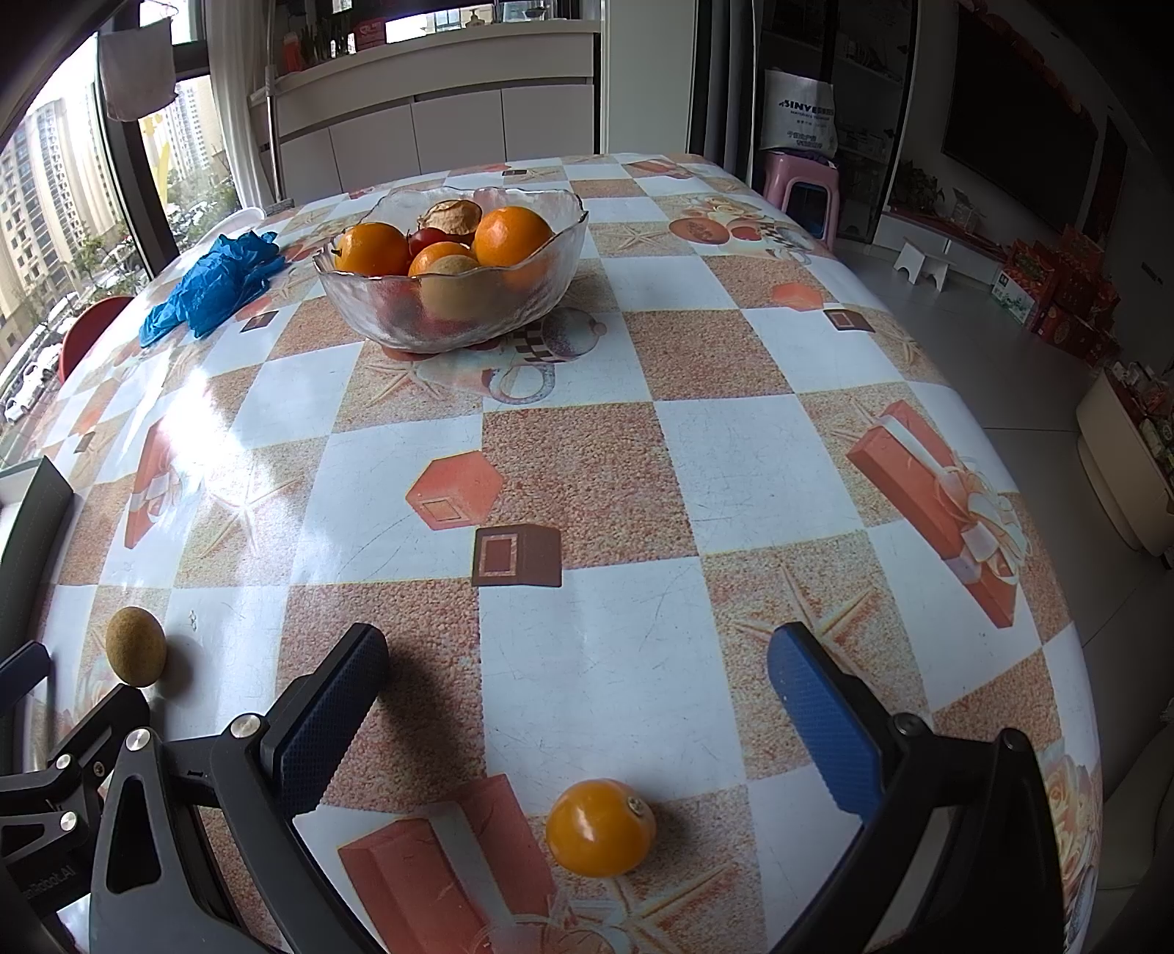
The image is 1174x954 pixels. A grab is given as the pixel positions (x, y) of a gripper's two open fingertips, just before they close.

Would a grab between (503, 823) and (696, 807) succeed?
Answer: Yes

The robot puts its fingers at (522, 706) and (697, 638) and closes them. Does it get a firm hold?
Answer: No

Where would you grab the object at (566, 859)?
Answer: [[500, 852], [696, 793]]

